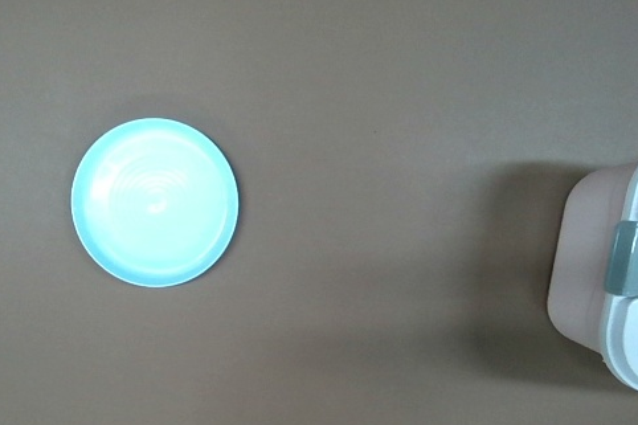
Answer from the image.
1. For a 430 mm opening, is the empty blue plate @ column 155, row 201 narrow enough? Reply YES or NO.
YES
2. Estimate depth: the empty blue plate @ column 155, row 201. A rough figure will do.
Its depth is about 23 in.
